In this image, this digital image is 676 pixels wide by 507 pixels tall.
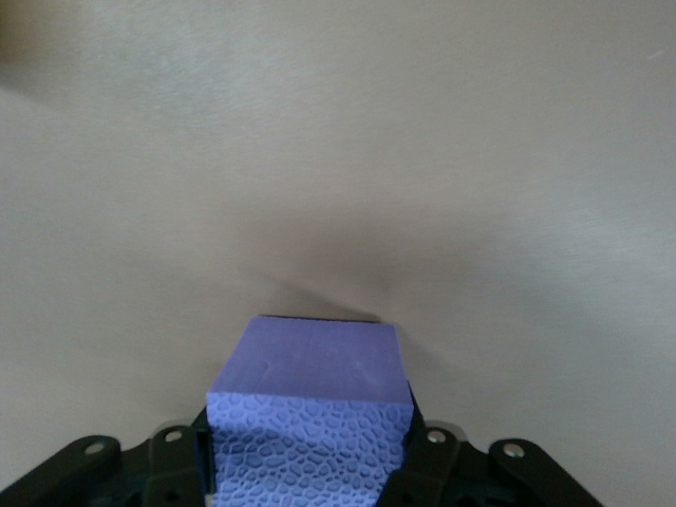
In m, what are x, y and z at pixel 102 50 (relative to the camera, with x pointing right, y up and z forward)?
(-0.090, 0.079, 0.154)

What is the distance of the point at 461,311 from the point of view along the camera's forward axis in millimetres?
176

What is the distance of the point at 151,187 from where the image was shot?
0.539 ft

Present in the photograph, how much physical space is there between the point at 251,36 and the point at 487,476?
0.16m

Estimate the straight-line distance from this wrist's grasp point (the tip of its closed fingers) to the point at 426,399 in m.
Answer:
0.05

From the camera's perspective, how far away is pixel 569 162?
0.16 m

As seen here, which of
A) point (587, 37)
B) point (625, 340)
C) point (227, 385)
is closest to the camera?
point (227, 385)

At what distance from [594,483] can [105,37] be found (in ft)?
0.94

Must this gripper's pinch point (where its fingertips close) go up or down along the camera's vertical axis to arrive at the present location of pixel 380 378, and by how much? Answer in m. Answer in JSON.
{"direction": "up", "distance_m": 0.023}

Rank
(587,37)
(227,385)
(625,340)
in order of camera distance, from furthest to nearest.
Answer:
1. (625,340)
2. (587,37)
3. (227,385)

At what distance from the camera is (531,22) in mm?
153

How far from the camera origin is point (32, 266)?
171 mm

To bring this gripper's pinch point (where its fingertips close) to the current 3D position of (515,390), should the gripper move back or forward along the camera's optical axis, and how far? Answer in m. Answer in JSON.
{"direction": "forward", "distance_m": 0.020}

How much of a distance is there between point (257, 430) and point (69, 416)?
0.12 metres

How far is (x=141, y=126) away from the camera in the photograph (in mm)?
159

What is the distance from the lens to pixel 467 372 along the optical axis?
0.599ft

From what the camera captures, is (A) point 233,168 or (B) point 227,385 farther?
(A) point 233,168

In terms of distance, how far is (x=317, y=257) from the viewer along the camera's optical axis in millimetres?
171

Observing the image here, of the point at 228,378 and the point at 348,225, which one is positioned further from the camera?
the point at 348,225

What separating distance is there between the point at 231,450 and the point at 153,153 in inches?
4.51

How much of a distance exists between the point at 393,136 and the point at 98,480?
0.14 meters

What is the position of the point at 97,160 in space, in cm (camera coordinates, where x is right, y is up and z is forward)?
(-9.7, 3.9, 16.2)

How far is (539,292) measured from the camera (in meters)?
0.17

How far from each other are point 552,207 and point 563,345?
0.204 ft

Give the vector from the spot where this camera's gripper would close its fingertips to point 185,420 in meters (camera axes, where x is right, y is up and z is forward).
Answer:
(-0.059, -0.011, 0.018)

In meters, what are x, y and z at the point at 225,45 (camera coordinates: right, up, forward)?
(-0.044, 0.080, 0.154)
